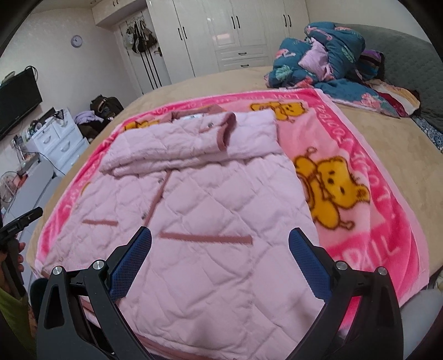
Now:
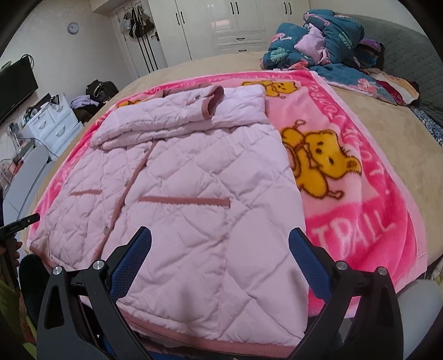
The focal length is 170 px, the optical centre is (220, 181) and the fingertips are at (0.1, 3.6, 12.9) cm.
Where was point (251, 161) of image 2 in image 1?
[270, 198]
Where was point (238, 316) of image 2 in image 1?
[265, 341]
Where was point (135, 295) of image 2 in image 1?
[166, 328]
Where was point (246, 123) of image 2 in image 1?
[261, 154]
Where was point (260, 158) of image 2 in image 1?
[278, 195]
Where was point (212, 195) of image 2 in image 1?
[234, 233]
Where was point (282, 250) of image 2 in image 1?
[303, 285]
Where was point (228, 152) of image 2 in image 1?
[247, 187]
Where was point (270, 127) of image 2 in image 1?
[284, 158]
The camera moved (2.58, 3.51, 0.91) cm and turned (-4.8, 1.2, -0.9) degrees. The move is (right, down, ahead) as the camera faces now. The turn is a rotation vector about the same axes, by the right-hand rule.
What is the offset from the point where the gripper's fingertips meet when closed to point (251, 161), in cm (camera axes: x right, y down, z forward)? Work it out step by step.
Same point in image 1: (270, 198)
Lens distortion: small
Without the rotation = (270, 198) rotated by (4.8, -1.2, 0.9) degrees = (266, 184)
Parallax in y = 184 − 161 = 23 px
Pixels from centre = 184 − 181 = 3 px
Depth = (focal length × move down − pixels from centre × move ahead) ÷ parallax = (170 × 3.51 − 3 × 0.91) ÷ 23 = (596.7 − 2.73) ÷ 23 = 593.97 ÷ 23 = 25.8 cm
Right of the camera ≈ 4.8 cm
Down from the camera ≈ -3.2 cm
From the fingertips = (right, down, depth) − fingertips = (4.8, -3.2, 25.8) − (0.1, 3.6, 12.9) = (4.7, -6.8, 12.9) cm
Between the fingers? no
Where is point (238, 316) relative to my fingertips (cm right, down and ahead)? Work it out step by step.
Same point in image 1: (265, 341)
Lens distortion: too large to triangulate
Depth ≈ 11.4 cm
Right of the camera ≈ 1.6 cm
Down from the camera ≈ 11.7 cm
From the fingertips = (right, down, depth) − fingertips = (1.6, 11.7, 11.4) − (0.1, 3.6, 12.9) = (1.5, 8.1, -1.5) cm
Between the fingers? no
